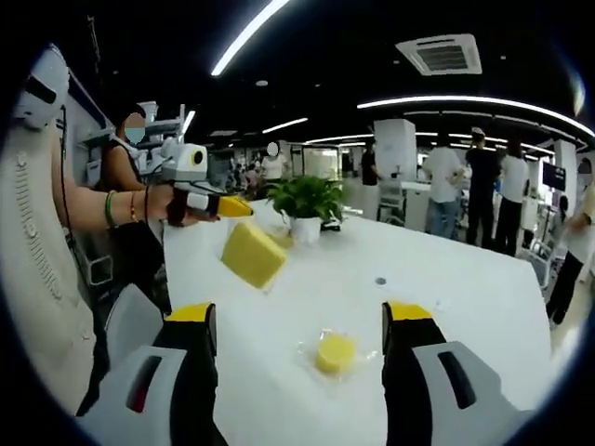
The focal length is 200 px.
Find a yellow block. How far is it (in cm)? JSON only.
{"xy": [253, 255], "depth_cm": 27.2}
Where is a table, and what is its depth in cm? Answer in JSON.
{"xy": [446, 297], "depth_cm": 44.3}
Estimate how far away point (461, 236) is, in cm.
228.5
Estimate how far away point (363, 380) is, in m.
0.27
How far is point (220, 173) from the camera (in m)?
5.59
